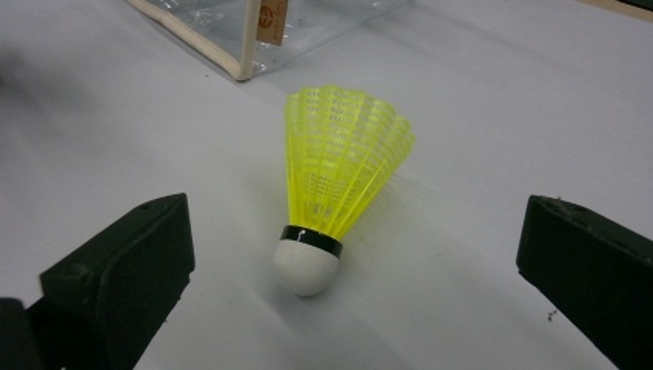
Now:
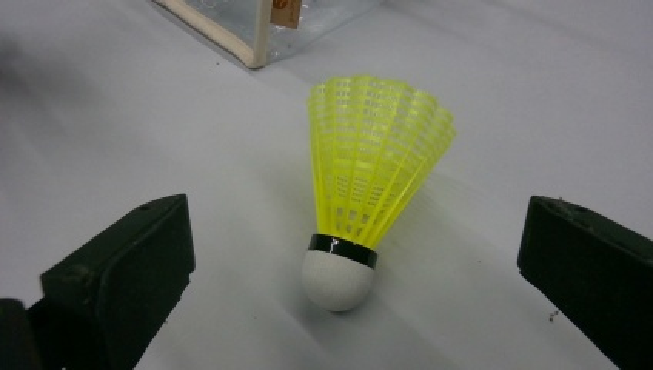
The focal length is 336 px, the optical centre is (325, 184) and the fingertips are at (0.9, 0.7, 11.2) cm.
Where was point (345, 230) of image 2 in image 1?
[313, 222]
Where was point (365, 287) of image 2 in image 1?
[330, 273]
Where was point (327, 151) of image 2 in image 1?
[298, 152]
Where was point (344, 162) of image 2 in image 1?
[312, 161]
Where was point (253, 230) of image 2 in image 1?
[232, 225]
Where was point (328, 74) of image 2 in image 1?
[302, 85]
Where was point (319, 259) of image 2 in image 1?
[288, 247]
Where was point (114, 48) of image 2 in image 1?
[112, 60]
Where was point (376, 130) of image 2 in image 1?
[340, 133]
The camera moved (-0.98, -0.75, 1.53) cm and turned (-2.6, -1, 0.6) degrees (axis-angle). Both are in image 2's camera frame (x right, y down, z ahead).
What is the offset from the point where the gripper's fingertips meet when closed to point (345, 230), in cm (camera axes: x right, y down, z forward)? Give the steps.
Match in image 1: (313, 222)
Lens distortion: small
With the camera's turn undone = (313, 222) rotated by (2.6, 1, -0.6) degrees = (319, 207)
Disparity in x = 319 - 345 = -26 px
Pixels from centre = 319 - 325 = -6 px
Depth = (focal length * move right - pixels from centre * move ahead) / disparity = (336 * (-0.98) - (-6) * 1.53) / (-26) = (-329.28 - (-9.18)) / (-26) = -320.1 / (-26) = 12.3 cm
Right of the camera = (x - centre x) * depth / focal length = (345 - 325) * 12.3 / 336 = 0.7 cm
Down from the camera = (y - centre y) * depth / focal length = (230 - 184) * 12.3 / 336 = 1.7 cm
Offset = (right, down, depth) - fingertips = (0.7, 1.7, 12.3) - (0.9, 0.7, 11.2) = (-0.2, 1.0, 1.1) cm
If I closed now, would that point be between the fingertips? maybe
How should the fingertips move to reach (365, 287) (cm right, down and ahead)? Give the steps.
Match in image 1: (330, 273)
Lens distortion: small
With the camera's turn undone = (330, 273) rotated by (2.6, 1, -0.6) degrees = (337, 257)
Disparity in y = 257 - 287 = -30 px
Pixels from centre = 257 - 184 = 73 px
Depth = (focal length * move down - pixels from centre * move ahead) / disparity = (336 * (-0.75) - 73 * 1.53) / (-30) = (-252 - 111.69) / (-30) = -363.69 / (-30) = 12.1 cm
Right of the camera = (x - centre x) * depth / focal length = (365 - 325) * 12.1 / 336 = 1.4 cm
Down from the camera = (y - centre y) * depth / focal length = (287 - 184) * 12.1 / 336 = 3.7 cm
Offset = (right, down, depth) - fingertips = (1.4, 3.7, 12.1) - (0.9, 0.7, 11.2) = (0.5, 3.0, 0.9) cm
If I closed now, would that point be between the fingertips? no
